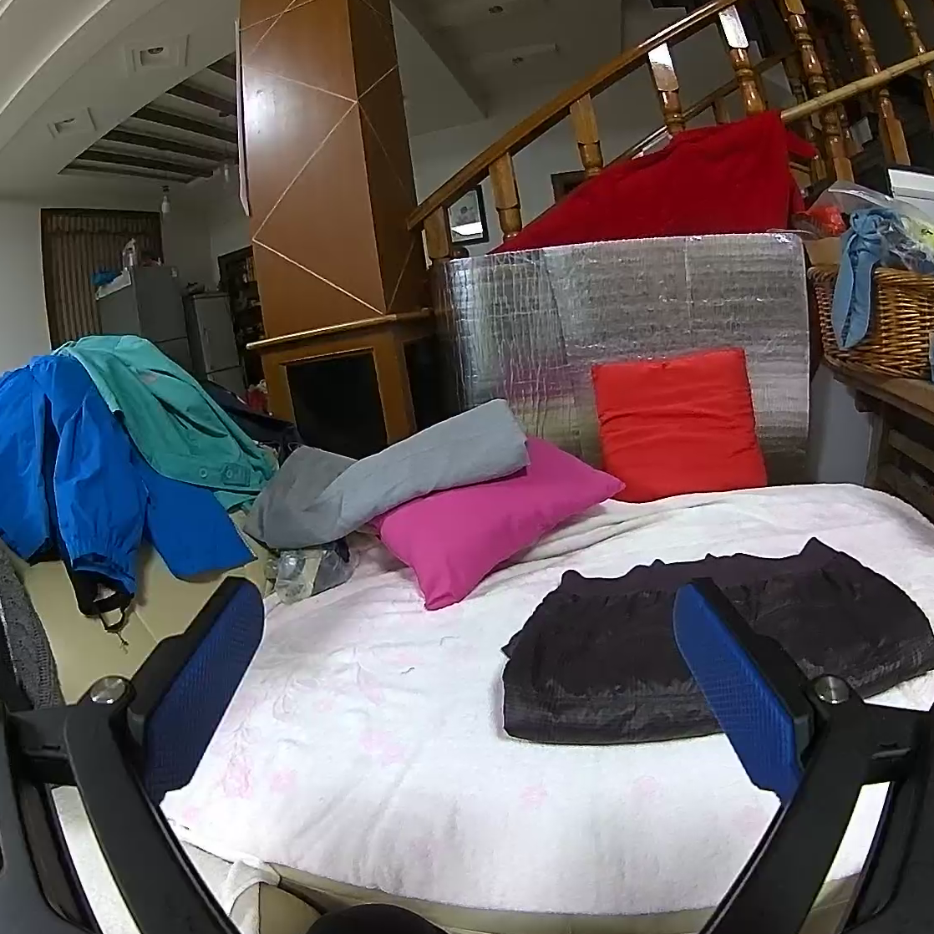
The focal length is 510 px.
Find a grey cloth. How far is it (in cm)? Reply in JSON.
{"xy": [397, 474], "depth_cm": 88.9}
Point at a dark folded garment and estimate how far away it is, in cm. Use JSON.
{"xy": [640, 666], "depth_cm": 48.5}
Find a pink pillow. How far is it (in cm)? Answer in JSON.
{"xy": [489, 515], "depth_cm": 81.0}
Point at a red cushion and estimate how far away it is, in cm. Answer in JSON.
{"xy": [673, 423], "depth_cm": 115.3}
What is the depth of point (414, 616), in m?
0.747
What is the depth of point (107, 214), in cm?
359.4
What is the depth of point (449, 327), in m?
1.373
